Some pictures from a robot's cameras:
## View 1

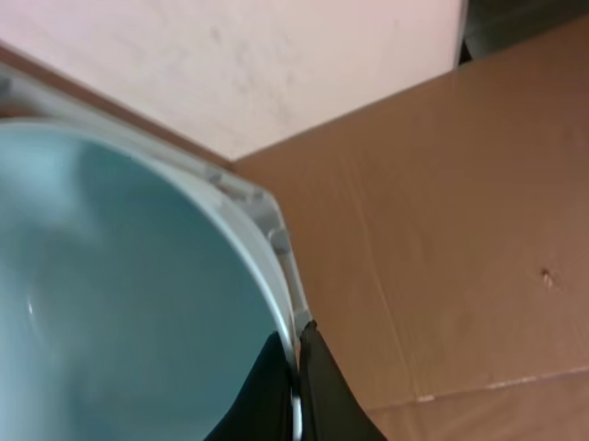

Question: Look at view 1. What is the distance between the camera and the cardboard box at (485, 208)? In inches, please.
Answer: 20.1 inches

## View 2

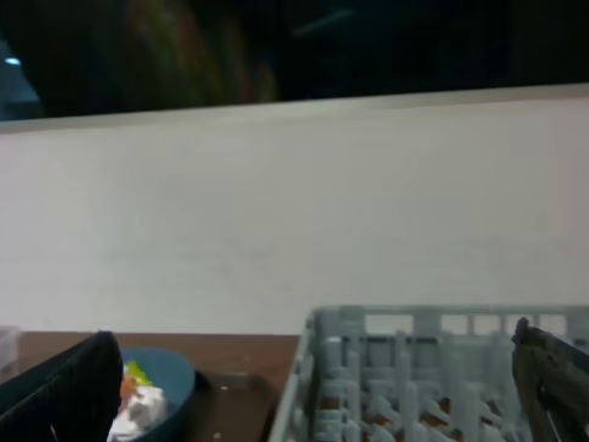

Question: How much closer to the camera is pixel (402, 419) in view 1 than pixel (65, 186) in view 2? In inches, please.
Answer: 5.7 inches

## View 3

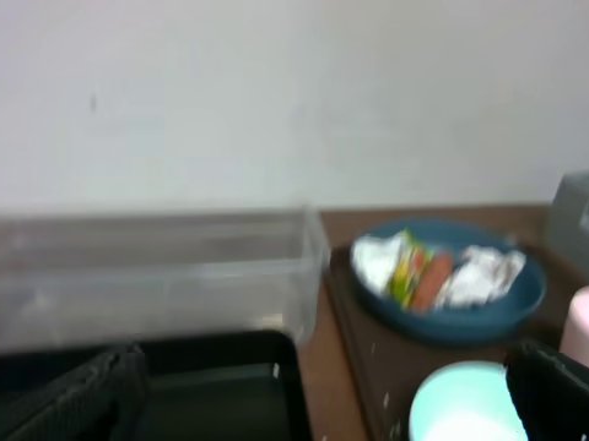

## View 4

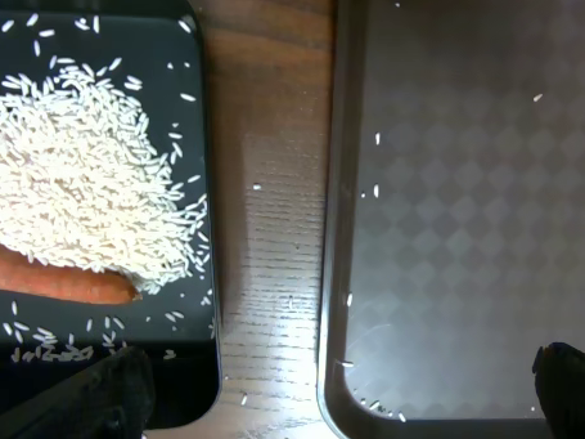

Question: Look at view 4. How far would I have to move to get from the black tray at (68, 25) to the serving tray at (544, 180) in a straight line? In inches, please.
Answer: 9.1 inches

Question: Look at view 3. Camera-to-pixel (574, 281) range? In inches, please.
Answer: 18.2 inches

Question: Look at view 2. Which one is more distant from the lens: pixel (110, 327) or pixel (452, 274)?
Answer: pixel (110, 327)

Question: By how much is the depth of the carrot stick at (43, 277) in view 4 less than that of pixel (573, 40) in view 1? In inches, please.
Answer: 11.4 inches

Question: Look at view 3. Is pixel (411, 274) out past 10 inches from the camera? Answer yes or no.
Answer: yes

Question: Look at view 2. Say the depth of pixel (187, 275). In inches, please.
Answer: 26.5 inches

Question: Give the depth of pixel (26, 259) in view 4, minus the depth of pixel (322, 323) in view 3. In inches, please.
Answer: -7.9 inches

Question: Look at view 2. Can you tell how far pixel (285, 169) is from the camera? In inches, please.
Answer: 24.3 inches

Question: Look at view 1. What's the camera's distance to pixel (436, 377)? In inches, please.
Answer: 20.6 inches

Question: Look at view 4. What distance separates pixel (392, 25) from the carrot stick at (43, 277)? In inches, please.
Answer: 7.6 inches

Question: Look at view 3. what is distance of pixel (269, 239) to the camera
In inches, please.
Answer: 17.7 inches

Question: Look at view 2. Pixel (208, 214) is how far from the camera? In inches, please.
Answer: 25.5 inches

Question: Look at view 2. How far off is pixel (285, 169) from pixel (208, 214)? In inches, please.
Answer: 5.7 inches

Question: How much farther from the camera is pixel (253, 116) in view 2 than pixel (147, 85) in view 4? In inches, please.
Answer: 16.6 inches

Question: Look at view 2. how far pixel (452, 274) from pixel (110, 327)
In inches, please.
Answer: 23.1 inches

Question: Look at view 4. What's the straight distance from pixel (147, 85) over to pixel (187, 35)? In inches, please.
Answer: 1.1 inches

